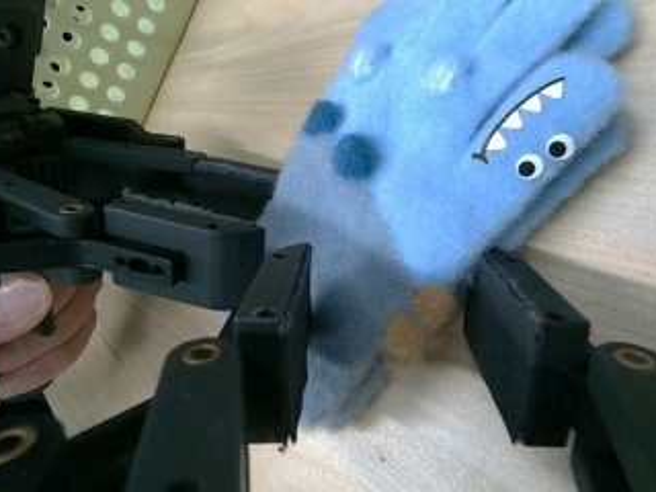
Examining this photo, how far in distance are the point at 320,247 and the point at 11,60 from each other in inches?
5.31

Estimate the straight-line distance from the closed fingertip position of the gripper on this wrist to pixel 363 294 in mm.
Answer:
7

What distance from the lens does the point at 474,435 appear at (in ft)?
0.33

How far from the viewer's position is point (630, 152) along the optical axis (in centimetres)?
9.4

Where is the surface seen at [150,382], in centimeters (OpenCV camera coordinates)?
(-7.7, 5.9, 19.7)

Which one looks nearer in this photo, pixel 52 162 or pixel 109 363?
pixel 52 162

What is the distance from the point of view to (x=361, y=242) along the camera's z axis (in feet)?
0.39

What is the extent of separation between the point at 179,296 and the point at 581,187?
102 mm

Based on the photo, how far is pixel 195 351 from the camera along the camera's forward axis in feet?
0.23

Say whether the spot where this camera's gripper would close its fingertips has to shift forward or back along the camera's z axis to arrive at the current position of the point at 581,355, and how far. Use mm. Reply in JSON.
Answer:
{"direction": "back", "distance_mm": 48}

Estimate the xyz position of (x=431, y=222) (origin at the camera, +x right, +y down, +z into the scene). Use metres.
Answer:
(0.025, -0.006, 0.108)

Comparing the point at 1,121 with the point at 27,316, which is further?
the point at 1,121

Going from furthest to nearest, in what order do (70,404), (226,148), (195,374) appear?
(70,404), (226,148), (195,374)

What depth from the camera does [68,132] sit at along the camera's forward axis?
17.6 cm

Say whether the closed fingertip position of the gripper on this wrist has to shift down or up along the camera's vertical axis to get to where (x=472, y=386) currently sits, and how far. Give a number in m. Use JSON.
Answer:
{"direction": "down", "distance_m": 0.027}

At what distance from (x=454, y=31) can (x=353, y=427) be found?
0.11m

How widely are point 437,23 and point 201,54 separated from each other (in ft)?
0.59

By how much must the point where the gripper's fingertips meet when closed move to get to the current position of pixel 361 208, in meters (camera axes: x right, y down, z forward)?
(-0.004, -0.017, 0.009)

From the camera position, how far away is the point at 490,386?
0.264ft

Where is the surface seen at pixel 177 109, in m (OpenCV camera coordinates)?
(-0.088, -0.080, 0.263)

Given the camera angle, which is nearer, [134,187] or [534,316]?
[534,316]

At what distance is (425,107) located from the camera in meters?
0.12

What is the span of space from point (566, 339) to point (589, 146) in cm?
5.2

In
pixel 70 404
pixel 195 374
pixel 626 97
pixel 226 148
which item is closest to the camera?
pixel 195 374

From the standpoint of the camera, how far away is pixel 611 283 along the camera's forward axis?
0.09m

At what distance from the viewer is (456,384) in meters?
0.11
